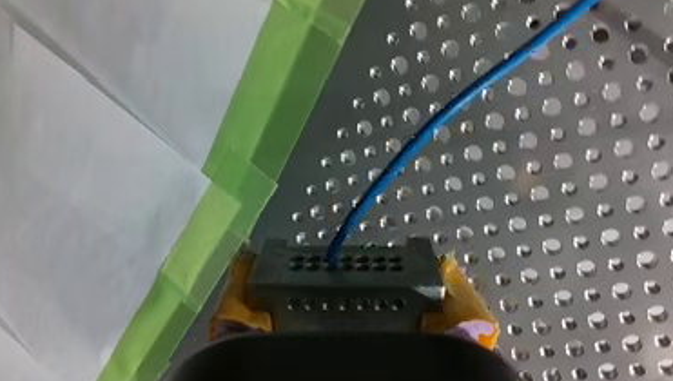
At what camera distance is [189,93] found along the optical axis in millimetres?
354

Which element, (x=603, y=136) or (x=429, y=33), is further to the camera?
(x=429, y=33)

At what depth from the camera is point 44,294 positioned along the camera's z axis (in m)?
0.445

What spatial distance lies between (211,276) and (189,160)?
8.0 centimetres

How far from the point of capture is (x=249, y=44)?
0.332 m

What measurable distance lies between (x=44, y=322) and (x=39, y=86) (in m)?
0.190

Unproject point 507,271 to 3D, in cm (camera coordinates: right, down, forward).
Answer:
(9.4, 4.4, 29.9)

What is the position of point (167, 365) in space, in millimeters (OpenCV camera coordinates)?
(-123, 128, 399)

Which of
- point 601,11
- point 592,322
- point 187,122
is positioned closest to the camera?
point 601,11

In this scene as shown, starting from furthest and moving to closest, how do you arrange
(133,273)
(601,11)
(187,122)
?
(133,273)
(187,122)
(601,11)

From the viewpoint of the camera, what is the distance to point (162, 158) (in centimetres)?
37.2

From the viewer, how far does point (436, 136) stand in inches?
11.83

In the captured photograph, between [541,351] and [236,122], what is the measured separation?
22.3cm

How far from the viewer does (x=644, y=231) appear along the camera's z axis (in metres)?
0.276

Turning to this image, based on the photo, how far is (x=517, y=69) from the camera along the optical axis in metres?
0.281

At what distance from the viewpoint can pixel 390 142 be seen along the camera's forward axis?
311mm

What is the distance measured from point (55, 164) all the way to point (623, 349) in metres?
0.399

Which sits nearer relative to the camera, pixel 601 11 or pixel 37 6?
pixel 601 11

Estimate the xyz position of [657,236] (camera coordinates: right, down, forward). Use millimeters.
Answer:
(158, 23, 270)

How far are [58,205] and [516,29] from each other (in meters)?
0.350

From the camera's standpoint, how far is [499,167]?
0.292 m

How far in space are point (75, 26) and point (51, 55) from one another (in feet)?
0.094
